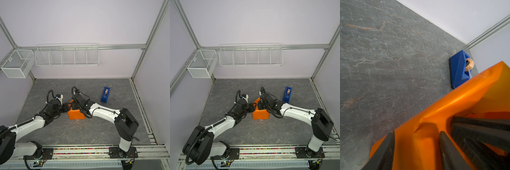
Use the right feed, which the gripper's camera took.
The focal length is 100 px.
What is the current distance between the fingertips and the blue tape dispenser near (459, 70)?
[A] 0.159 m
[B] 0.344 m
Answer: [B] 0.344 m
